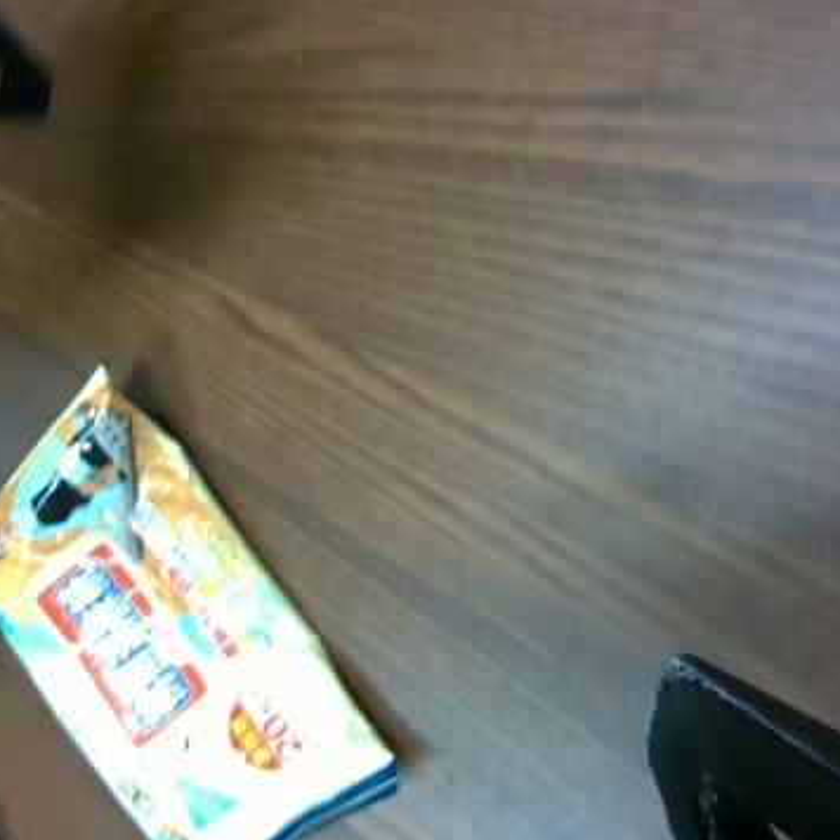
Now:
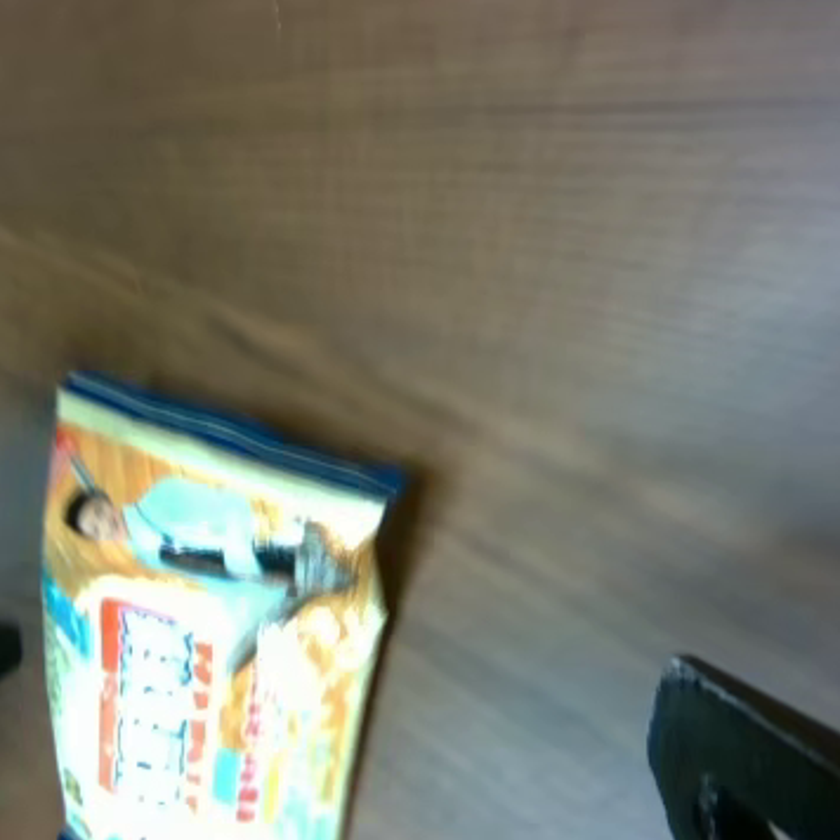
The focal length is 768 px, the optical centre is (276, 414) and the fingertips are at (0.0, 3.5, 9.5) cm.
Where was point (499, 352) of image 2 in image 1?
[470, 349]
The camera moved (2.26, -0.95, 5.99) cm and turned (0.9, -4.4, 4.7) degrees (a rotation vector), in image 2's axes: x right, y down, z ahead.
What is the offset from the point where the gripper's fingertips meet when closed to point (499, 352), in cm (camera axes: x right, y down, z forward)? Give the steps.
In image 1: (470, 349)
Lens distortion: small, but the point shifts too little to triangulate reliably
Depth by eye ≈ 22.4 cm
Right of the camera = (x − centre x) × depth ÷ focal length = (499 − 276) × 22.4 ÷ 768 = 6.5 cm
Down from the camera = (y − centre y) × depth ÷ focal length = (352 − 414) × 22.4 ÷ 768 = -1.8 cm
Offset = (right, down, depth) − fingertips = (6.5, -1.8, 22.4) − (0.0, 3.5, 9.5) = (6.5, -5.3, 12.9) cm
Would closing now pinch that exact spot? no
